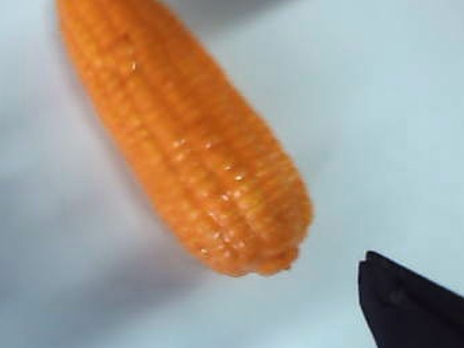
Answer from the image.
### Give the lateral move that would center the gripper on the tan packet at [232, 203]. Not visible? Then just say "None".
None

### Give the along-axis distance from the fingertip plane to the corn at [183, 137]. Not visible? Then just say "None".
74 mm

